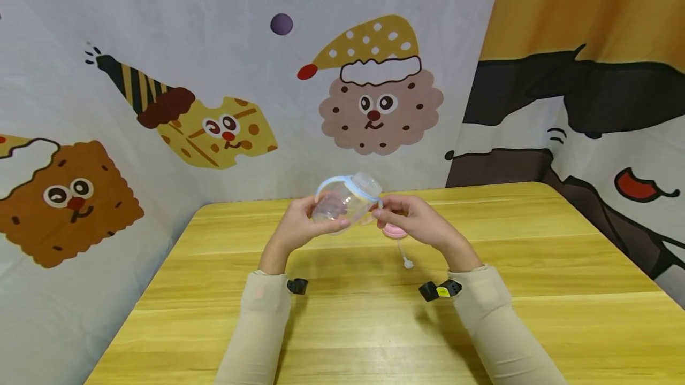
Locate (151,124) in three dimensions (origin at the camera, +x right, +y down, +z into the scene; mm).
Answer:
(-419, -169, 555)

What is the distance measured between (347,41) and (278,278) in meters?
0.467

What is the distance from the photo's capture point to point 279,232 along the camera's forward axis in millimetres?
410

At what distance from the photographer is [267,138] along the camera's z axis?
582 millimetres

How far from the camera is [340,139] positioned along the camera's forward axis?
603 millimetres

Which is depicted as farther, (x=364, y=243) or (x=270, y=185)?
(x=270, y=185)

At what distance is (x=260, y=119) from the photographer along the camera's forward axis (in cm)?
54.9

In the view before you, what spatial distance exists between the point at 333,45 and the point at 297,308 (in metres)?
0.547

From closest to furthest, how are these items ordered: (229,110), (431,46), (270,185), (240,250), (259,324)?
(259,324) < (431,46) < (229,110) < (240,250) < (270,185)

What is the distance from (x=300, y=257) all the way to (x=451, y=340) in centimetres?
33.0

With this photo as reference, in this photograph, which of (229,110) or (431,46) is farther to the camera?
(229,110)

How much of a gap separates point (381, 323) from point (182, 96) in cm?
63.2

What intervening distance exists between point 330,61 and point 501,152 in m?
0.497

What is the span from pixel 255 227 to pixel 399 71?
531mm

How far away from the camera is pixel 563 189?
66.7cm

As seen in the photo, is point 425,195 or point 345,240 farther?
point 425,195

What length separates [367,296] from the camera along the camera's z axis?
0.491 metres

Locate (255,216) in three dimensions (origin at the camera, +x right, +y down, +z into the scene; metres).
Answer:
(-0.242, 0.073, 0.710)

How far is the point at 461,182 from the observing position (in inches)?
28.25

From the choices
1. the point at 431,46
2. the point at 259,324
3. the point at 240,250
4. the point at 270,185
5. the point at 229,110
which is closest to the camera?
the point at 259,324

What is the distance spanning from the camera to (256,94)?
509 mm

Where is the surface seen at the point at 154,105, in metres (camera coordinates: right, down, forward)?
(-0.395, -0.205, 0.530)

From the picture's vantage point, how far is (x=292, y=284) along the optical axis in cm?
40.9
